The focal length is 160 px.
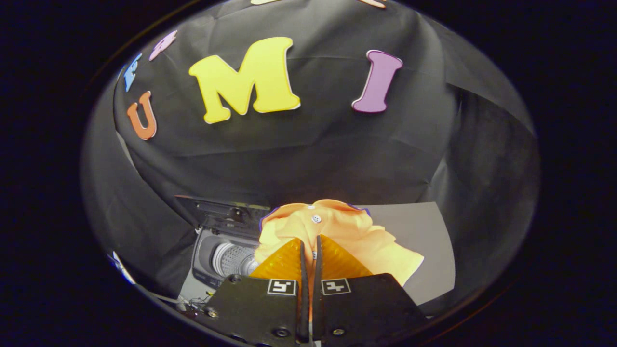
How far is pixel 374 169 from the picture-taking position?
639mm

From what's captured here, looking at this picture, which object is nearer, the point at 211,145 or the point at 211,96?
the point at 211,96

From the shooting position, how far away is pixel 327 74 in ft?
1.229

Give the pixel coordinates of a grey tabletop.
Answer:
[419,232]

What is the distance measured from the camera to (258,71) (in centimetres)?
34.5

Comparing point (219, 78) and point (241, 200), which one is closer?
point (219, 78)

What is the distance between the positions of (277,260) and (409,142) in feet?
2.060

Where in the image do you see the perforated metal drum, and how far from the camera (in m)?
(233, 260), 0.491 m

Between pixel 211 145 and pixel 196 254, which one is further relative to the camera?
pixel 211 145

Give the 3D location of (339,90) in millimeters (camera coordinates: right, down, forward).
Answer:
(85, -309, 417)

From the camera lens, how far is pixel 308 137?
55.1 centimetres

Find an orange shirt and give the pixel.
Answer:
(337, 232)

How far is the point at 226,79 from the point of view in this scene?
346 mm

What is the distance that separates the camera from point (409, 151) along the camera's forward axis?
0.540 m

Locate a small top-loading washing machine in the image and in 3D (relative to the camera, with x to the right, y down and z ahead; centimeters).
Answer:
(212, 260), at (-43.2, 42.4, 45.7)

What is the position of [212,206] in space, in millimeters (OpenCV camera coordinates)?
(-276, 100, 355)

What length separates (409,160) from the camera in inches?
22.27

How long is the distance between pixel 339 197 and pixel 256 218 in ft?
1.601

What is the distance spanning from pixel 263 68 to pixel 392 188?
0.773 m

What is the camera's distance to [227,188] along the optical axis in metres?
0.779

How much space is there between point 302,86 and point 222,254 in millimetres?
797
